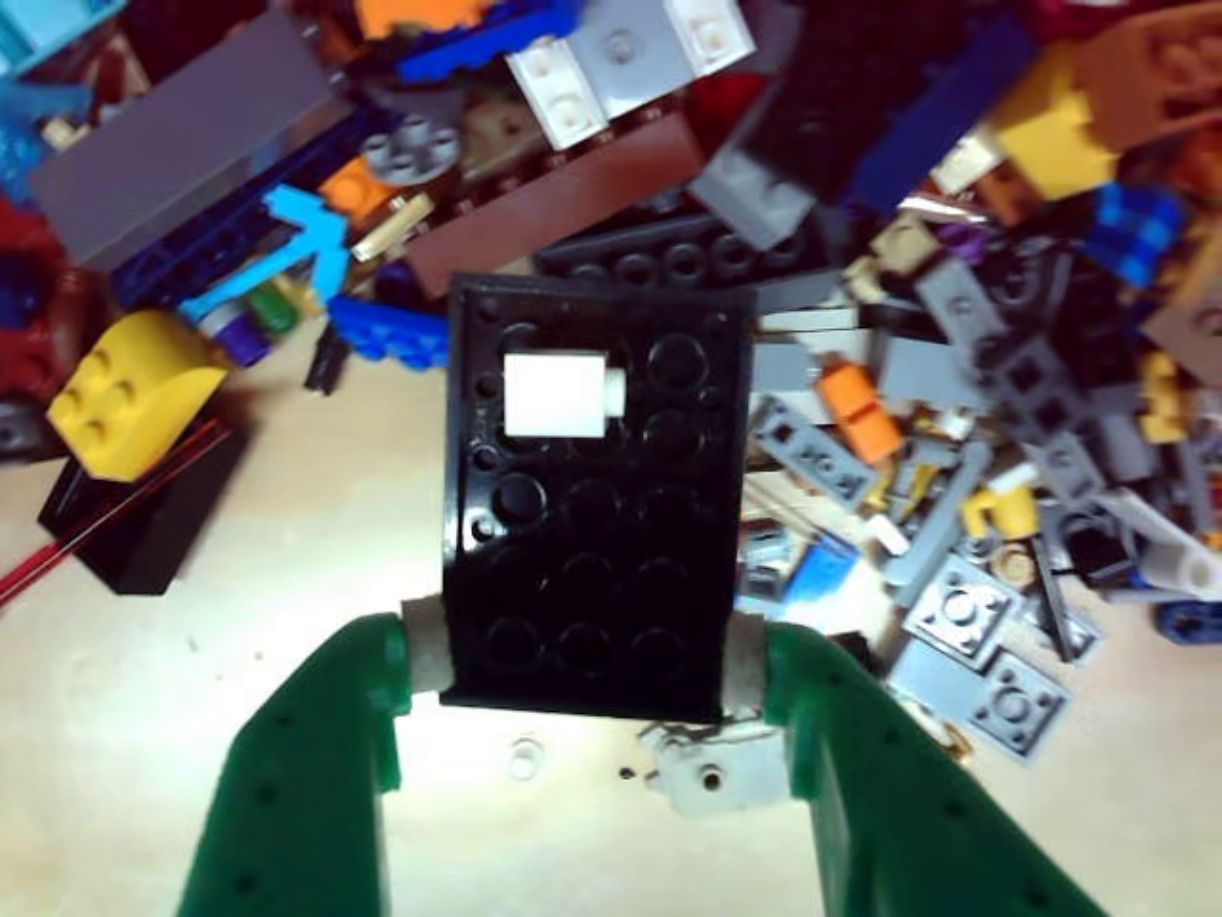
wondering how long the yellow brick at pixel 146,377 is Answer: approx. 3.9 centimeters
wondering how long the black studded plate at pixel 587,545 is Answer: approx. 7.6 centimeters
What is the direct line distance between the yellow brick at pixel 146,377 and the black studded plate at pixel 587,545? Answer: approx. 11.0 centimeters
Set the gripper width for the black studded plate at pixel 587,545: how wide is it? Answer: approx. 5.2 centimeters
